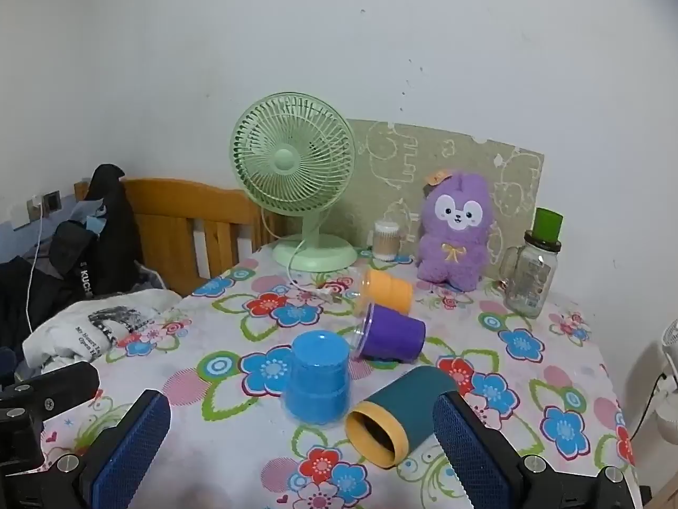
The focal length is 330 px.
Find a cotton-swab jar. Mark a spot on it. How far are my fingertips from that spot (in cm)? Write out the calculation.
Where the fingertips would meet: pixel (303, 392), depth ≈ 12.9 cm
Cotton-swab jar: pixel (385, 242), depth ≈ 64.4 cm
Ahead = object depth - fingertip depth = 64.4 - 12.9 = 51.5 cm
Right of the fingertips ≈ 17.4 cm
Down from the fingertips ≈ -15.9 cm
Distance = √(ahead² + right² + down²) = √(51.5² + 17.4² + (-15.9)²) = 56.6 cm
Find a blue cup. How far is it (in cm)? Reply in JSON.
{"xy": [318, 378], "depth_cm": 27.8}
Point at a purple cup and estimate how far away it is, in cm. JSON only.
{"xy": [391, 334], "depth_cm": 35.7}
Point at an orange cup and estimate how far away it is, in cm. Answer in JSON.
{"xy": [388, 289], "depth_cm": 44.5}
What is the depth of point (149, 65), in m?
0.712
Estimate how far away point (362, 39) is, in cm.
49.6
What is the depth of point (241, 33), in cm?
58.0
